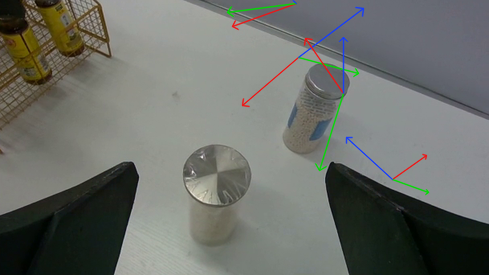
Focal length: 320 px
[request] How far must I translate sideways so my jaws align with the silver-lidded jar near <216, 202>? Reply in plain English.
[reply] Probably 1.3cm to the left.
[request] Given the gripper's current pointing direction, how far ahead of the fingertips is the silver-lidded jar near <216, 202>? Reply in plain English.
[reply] 5.9cm ahead.
